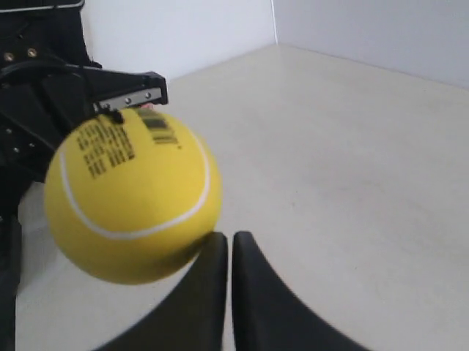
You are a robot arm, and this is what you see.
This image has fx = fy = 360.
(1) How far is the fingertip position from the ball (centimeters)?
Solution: 3.1 cm
